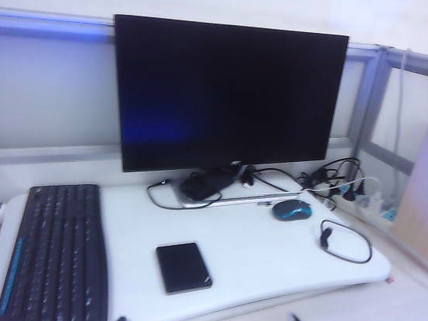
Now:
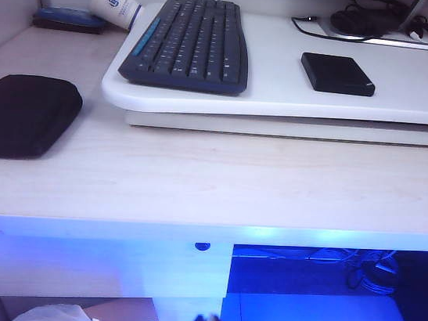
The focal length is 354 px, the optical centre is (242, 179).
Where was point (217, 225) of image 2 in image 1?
out of view
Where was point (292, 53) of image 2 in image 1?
[147, 243]
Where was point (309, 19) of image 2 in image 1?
[163, 184]
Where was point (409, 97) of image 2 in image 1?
[239, 276]
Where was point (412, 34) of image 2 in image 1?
[245, 184]
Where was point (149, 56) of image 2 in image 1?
[16, 313]
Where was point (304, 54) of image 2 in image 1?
[157, 249]
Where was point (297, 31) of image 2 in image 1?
[152, 206]
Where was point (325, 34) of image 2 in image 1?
[176, 204]
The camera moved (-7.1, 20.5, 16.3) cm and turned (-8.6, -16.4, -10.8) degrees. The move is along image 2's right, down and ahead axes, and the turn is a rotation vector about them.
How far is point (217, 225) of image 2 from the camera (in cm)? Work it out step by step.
Same point in image 1: out of view, so can't triangulate
Estimated depth ≈ 32.5 cm
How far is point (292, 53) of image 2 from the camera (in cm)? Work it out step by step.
Same point in image 1: (147, 243)
Lens distortion: small
With the camera's turn undone = (147, 243) rotated by (8.6, 16.4, 10.8) degrees = (246, 179)
Shift in y = 179 - 53 = 126 px
Pixels from centre = 179 - 179 = 0 px
Depth = (focal length × move down - pixels from centre × move ahead) / shift = (354 × 20.5 - 0 × 16.3) / 126 = (7257 - 0) / 126 = 7257 / 126 = 57.6 cm
